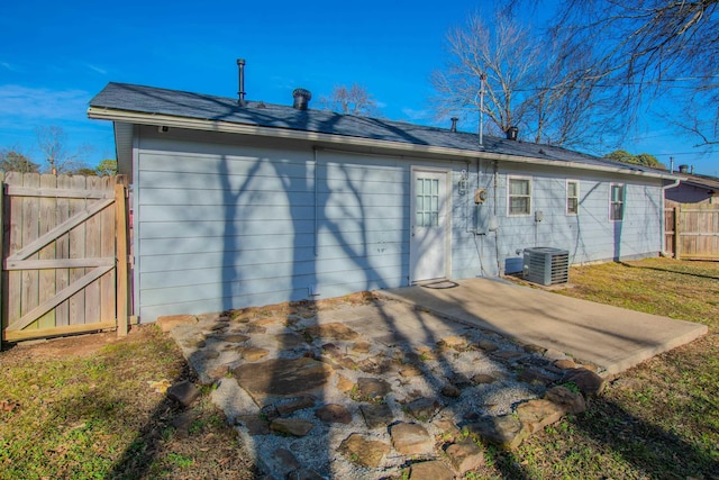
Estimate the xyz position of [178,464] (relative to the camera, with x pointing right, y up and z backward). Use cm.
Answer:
(-92, -114, -202)

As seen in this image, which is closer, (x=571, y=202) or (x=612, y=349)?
(x=612, y=349)

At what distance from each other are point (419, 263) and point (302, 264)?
7.10 ft

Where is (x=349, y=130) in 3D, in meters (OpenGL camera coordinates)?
(-0.14, 1.62, -5.92)

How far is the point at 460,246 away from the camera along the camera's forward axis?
23.6ft

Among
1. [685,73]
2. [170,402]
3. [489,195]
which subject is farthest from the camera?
[489,195]

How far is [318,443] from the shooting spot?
85.0 inches

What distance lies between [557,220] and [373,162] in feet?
17.2

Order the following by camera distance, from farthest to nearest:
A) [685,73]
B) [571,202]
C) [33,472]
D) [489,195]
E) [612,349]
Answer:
[571,202] > [489,195] > [685,73] > [612,349] > [33,472]

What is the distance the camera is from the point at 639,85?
5453 mm

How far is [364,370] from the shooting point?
3148mm

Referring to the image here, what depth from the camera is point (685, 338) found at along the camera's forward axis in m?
4.03

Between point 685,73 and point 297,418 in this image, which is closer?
point 297,418

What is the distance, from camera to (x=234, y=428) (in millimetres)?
2314

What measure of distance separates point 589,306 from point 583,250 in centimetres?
516

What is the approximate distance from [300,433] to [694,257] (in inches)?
531

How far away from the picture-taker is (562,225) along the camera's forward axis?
9.11 meters

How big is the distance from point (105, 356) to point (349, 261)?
3.27 metres

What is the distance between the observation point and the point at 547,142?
68.4 feet

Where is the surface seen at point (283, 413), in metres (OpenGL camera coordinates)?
(-0.47, -1.07, -2.46)

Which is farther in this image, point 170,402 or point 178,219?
point 178,219

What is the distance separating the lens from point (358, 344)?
3.77 metres

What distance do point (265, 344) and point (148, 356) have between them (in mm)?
1023
